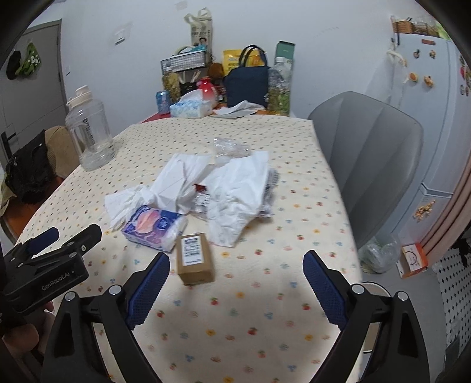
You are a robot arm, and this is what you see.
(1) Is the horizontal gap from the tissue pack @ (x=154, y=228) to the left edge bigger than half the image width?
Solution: No.
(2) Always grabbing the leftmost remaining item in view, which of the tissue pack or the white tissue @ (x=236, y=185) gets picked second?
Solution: The white tissue.
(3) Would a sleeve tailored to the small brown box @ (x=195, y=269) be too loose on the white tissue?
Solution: No.
